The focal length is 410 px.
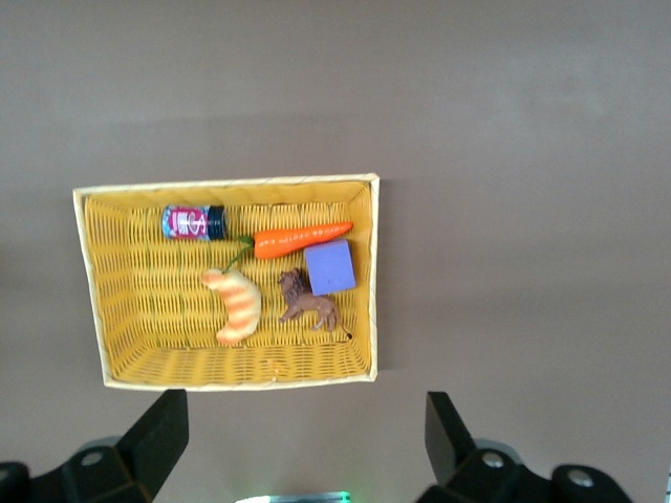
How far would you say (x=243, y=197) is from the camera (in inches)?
21.63

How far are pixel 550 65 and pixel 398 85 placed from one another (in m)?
0.213

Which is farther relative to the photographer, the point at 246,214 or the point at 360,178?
the point at 246,214

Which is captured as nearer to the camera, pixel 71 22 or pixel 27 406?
pixel 71 22

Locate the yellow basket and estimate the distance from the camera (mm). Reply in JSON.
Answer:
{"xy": [369, 272], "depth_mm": 540}

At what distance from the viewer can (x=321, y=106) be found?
0.558 metres

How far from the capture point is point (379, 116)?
0.563 meters

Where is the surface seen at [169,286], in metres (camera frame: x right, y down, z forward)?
(-0.250, 0.050, 0.600)

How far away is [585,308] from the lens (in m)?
0.628

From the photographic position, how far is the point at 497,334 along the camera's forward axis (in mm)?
632

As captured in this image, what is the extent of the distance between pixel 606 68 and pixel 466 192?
10.02 inches

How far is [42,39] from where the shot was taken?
530 millimetres

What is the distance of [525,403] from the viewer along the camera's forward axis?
658mm

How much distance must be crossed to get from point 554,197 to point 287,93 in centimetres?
41.1

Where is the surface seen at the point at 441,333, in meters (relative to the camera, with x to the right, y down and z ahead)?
(0.161, 0.125, 0.629)

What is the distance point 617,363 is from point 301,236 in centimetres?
54.6

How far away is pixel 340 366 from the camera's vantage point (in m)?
0.577

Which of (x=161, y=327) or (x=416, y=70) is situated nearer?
(x=416, y=70)
